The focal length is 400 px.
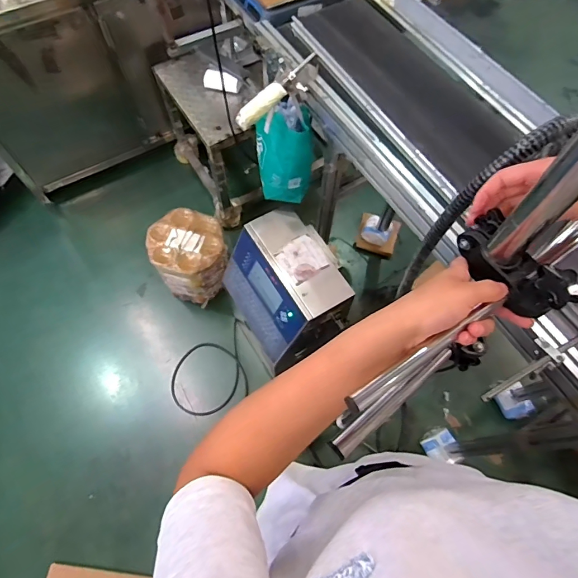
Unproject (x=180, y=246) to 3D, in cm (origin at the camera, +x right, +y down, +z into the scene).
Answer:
(-41.0, -16.2, 151.5)

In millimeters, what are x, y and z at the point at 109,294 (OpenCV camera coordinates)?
(-796, 24, 1767)

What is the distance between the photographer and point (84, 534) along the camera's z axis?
136.4cm

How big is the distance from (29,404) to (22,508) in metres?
0.360

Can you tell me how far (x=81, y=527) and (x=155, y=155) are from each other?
1.742 m

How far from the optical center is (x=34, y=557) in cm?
131.3

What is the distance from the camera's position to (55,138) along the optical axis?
1730 millimetres

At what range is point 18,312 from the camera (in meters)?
1.745

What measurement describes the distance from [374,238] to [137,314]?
110.0cm

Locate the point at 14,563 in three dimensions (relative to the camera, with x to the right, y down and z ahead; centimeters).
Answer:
(-89.0, 89.0, 129.6)

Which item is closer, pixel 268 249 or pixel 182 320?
pixel 268 249

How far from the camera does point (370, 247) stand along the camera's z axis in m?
1.846

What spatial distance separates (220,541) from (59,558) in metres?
1.456

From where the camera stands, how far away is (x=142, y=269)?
1819mm

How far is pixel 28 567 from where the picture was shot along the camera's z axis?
1.298 metres

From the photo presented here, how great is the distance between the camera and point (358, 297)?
5.632 feet

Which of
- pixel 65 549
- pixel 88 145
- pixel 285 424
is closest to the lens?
pixel 285 424

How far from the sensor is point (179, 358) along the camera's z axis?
5.338 feet

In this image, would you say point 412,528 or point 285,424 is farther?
point 285,424

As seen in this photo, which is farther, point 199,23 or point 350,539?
point 199,23

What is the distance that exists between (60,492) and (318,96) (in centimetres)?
155.1

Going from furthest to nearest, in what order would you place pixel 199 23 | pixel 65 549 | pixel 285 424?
pixel 199 23 → pixel 65 549 → pixel 285 424

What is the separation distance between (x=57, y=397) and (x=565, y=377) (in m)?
1.656
